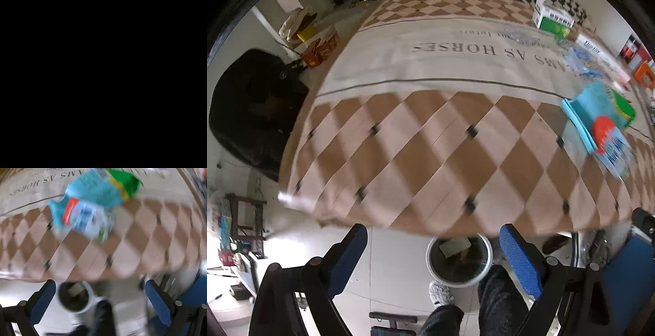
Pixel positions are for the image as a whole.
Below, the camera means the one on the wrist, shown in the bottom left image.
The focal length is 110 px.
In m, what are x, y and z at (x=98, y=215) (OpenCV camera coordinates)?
(-0.008, -0.057, 0.161)

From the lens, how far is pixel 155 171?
0.247 meters

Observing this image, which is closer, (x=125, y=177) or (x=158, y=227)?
(x=125, y=177)

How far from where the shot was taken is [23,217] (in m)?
0.216

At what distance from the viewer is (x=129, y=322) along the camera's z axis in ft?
2.758

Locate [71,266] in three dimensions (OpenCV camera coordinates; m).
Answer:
(-0.059, 0.027, 0.195)

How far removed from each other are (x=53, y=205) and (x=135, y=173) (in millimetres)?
249

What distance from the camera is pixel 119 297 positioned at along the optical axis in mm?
886

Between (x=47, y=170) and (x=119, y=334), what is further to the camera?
(x=119, y=334)

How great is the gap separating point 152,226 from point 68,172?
0.279 m

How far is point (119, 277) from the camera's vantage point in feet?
0.641

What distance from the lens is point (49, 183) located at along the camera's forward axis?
0.237 meters

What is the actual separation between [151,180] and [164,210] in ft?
0.362

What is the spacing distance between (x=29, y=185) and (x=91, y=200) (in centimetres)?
26.5

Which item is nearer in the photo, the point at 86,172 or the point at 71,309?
the point at 86,172

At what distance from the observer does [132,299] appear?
34.76 inches

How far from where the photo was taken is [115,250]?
200 mm
